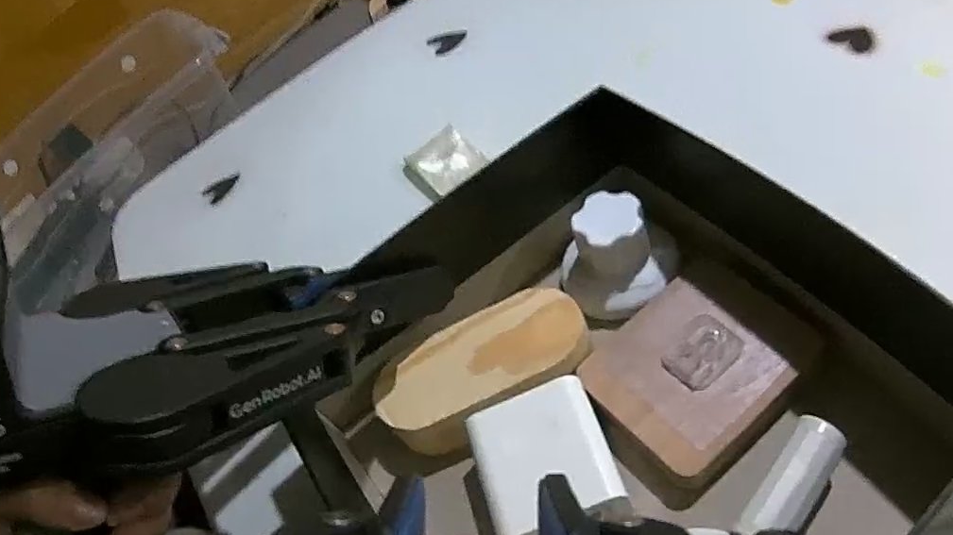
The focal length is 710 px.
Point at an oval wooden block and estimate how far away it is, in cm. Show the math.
Pixel: (529, 340)
Edges: (393, 431), (575, 302)
Size in the image = √((575 - 393)² + (431 - 302)²) = 223 px
Real size ≈ 8.3 cm
Depth = focal length × real size / size in the image = 710 × 8.3 / 223 = 26.4 cm
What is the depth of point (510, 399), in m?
0.251
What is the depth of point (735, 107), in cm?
33.0
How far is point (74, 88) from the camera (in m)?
0.760
